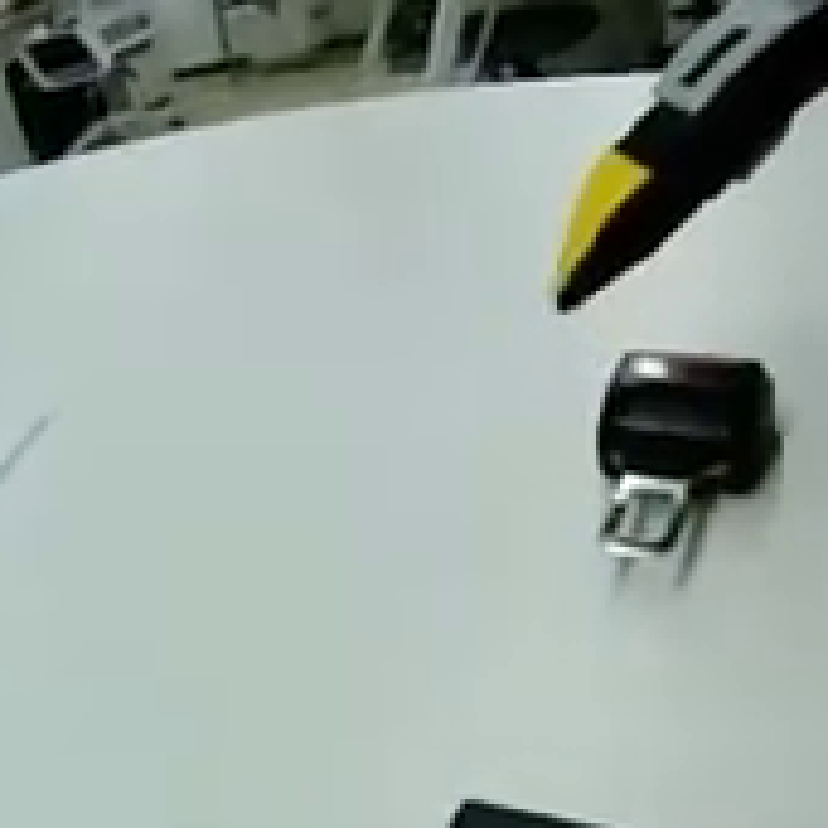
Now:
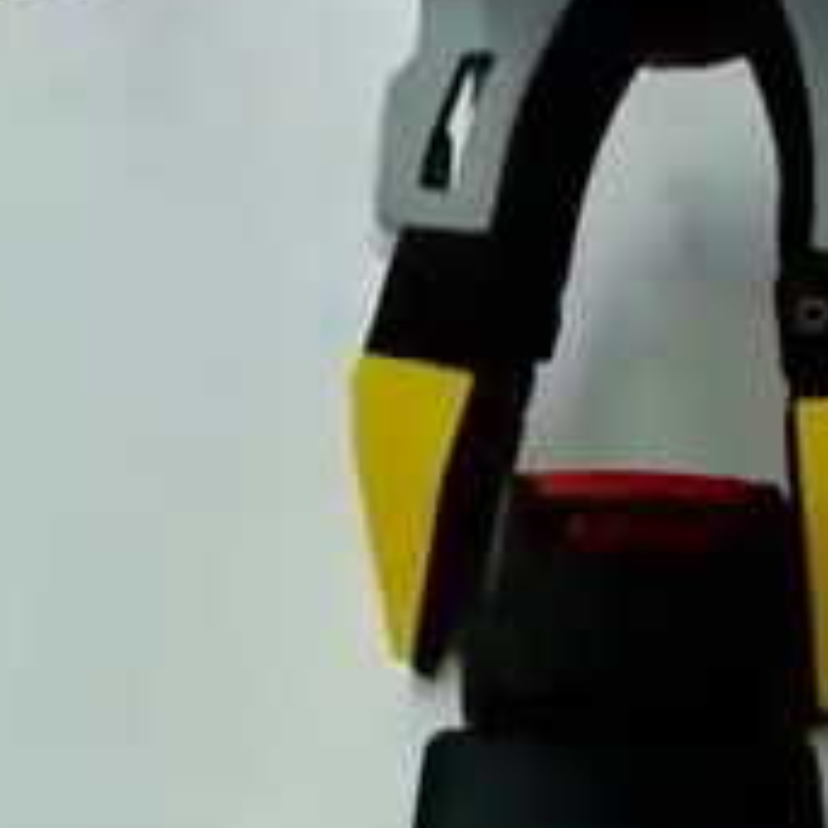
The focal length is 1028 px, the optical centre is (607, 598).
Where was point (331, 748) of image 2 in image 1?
[407, 814]
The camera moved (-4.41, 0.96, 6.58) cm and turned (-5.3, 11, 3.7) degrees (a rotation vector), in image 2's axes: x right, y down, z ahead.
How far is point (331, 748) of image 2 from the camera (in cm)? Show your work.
In image 1: (407, 814)
Lens distortion: too large to triangulate
Depth by eye ≈ 16.0 cm
